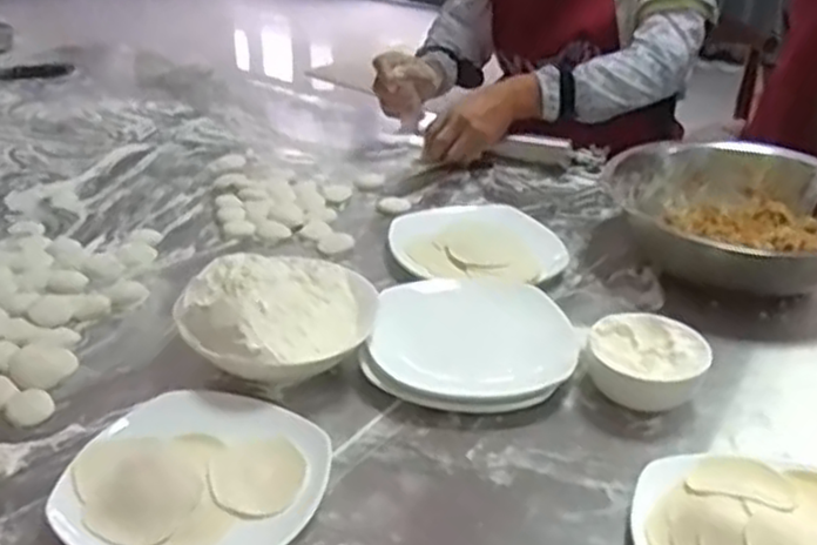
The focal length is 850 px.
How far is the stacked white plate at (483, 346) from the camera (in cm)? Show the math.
Edge pixels: (364, 343), (576, 366)
Physical size ≈ 18.9 cm
Size in the image = √((576 − 364)² + (366 − 343)²) = 213 px
Depth = focal length × physical size / size in the image = 850 × 18.9 / 213 = 75.4 cm
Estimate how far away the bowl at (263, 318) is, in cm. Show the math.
Edge pixels: (173, 311), (373, 327)
Physical size ≈ 17.3 cm
Size in the image = √((373 − 173)² + (327 − 311)²) = 201 px
Depth = focal length × physical size / size in the image = 850 × 17.3 / 201 = 73.2 cm
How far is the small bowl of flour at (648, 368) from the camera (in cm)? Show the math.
Edge pixels: (584, 360), (712, 360)
Physical size ≈ 10.8 cm
Size in the image = 712 − 584 = 128 px
Depth = focal length × physical size / size in the image = 850 × 10.8 / 128 = 71.7 cm
